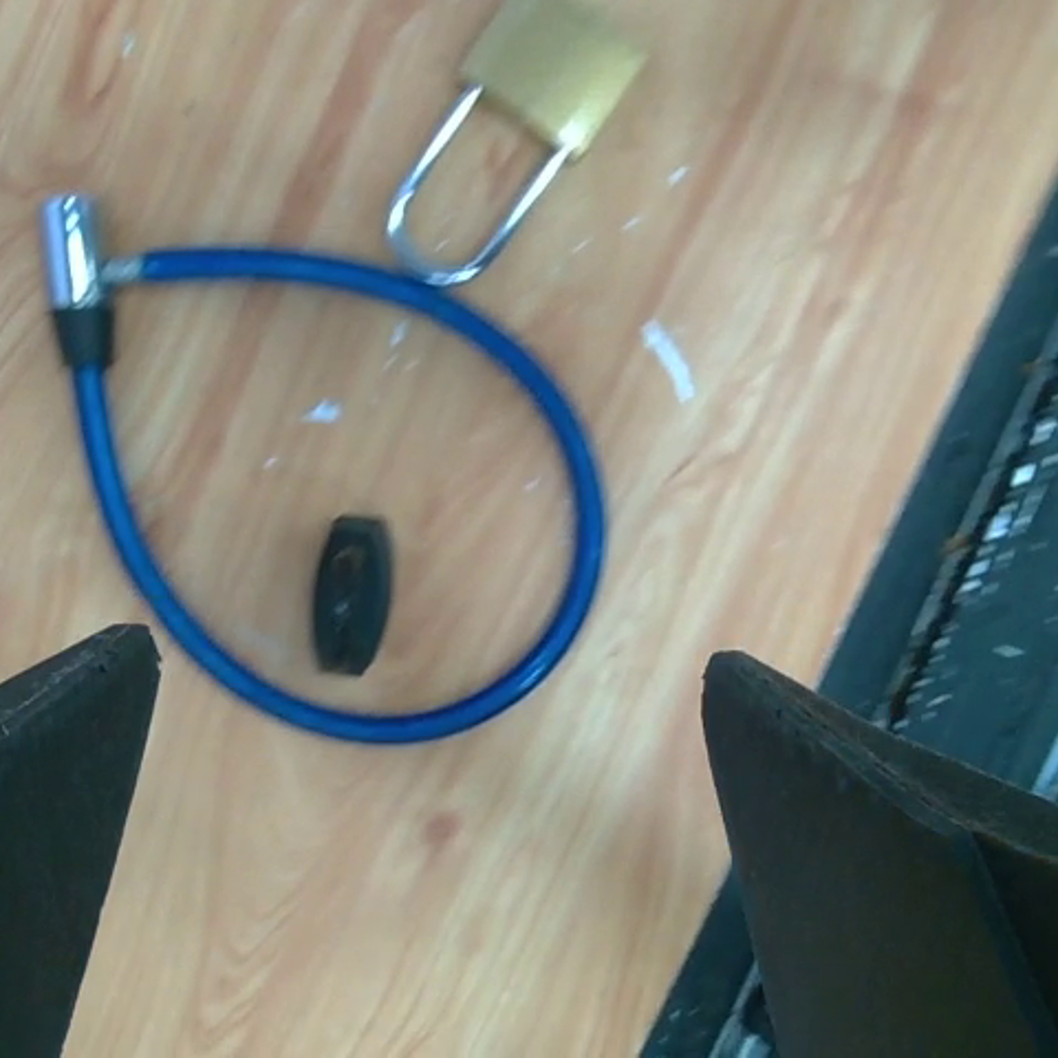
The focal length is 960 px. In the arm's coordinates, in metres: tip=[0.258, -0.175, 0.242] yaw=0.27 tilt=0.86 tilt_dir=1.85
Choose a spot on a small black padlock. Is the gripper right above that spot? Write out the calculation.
Small black padlock: pixel (351, 591)
Spot straight below the gripper: (435, 575)
Error right in the picture ≈ -0.028 m
Error up in the picture ≈ -0.003 m
Picture right, in the arm's axes = (cos(yaw), sin(yaw)) = (cos(0.27), sin(0.27)) = (0.964, 0.267)
Picture up, in the arm's axes = (-sin(yaw), cos(yaw)) = (-0.267, 0.964)
Move = error right × picture right + error up × picture up = -0.028 × (0.964, 0.267) + (-0.003) × (-0.267, 0.964) = (-0.026, -0.010) m
New position = tip + move = (0.258, -0.175) + (-0.026, -0.010) = (0.232, -0.185) m
Length of the move = √((-0.026)² + (-0.010)²) = 0.028 m
Lined up (within 0.02 m)? 0.028 ≥ 0.02, so no
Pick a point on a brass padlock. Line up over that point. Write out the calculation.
Brass padlock: pixel (549, 71)
Spot straight below the gripper: (435, 575)
Error right in the picture ≈ 0.038 m
Error up in the picture ≈ 0.190 m
Picture right, in the arm's axes = (cos(yaw), sin(yaw)) = (cos(0.27), sin(0.27)) = (0.964, 0.267)
Picture up, in the arm's axes = (-sin(yaw), cos(yaw)) = (-0.267, 0.964)
Move = error right × picture right + error up × picture up = 0.038 × (0.964, 0.267) + 0.190 × (-0.267, 0.964) = (-0.014, 0.193) m
New position = tip + move = (0.258, -0.175) + (-0.014, 0.193) = (0.244, 0.018) m
Length of the move = √((-0.014)² + 0.193²) = 0.194 m
Lined up already (within 0.02 m)? 0.194 ≥ 0.02, so no
